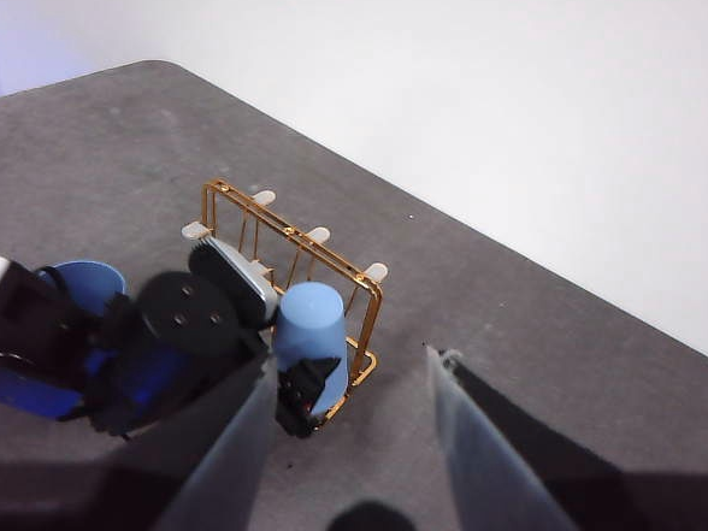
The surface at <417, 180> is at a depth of 924 millimetres.
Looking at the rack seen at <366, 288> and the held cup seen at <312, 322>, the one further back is the rack.
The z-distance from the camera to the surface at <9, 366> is 319 millimetres.
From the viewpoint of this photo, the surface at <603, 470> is 79 millimetres away.
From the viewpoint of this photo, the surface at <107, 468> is 62 millimetres away.
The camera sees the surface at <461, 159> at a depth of 860 millimetres.
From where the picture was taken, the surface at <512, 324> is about 754 millimetres away.
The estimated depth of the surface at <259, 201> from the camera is 585 millimetres.
